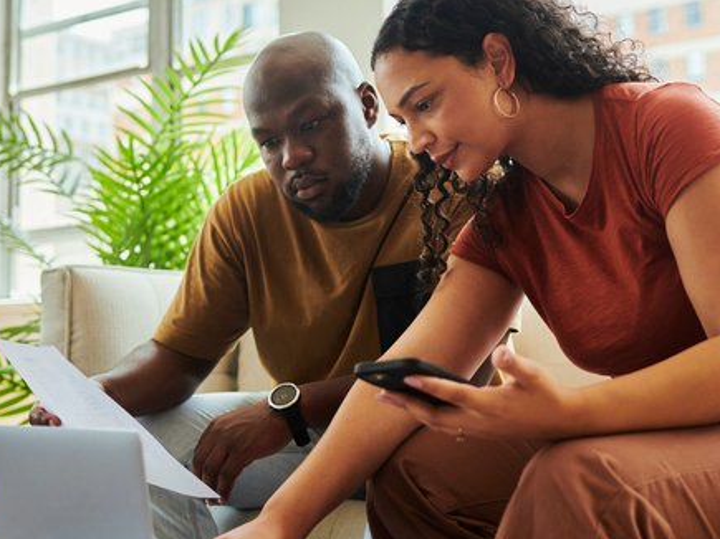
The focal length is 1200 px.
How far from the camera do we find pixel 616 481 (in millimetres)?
942

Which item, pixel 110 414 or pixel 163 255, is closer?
pixel 110 414

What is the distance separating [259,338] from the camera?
205 cm

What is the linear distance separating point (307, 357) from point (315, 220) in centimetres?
23

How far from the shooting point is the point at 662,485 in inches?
38.0

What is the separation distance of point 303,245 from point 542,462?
1.09m

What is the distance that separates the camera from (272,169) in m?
1.98

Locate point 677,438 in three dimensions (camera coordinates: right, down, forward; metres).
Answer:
(0.27, 0.15, 1.03)

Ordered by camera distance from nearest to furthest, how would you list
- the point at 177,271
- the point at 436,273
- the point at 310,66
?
1. the point at 436,273
2. the point at 310,66
3. the point at 177,271

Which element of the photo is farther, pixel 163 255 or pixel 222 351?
pixel 163 255

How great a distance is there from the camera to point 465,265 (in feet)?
4.71

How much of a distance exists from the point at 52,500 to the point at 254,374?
153 centimetres

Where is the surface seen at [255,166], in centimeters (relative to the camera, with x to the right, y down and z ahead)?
(-27, -27, 315)

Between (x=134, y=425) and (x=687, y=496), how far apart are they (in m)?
0.61

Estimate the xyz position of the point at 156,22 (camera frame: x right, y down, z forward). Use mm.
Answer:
(-691, -839, 4083)

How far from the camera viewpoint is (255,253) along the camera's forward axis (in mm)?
2061

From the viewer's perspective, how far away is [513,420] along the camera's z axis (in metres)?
1.00

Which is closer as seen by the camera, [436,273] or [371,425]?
[371,425]

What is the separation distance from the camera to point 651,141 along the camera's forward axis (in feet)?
4.00

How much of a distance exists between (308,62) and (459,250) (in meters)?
0.64

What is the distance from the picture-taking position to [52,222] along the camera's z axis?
173 inches

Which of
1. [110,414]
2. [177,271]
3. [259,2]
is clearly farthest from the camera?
[259,2]

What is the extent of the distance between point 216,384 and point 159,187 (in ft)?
1.90
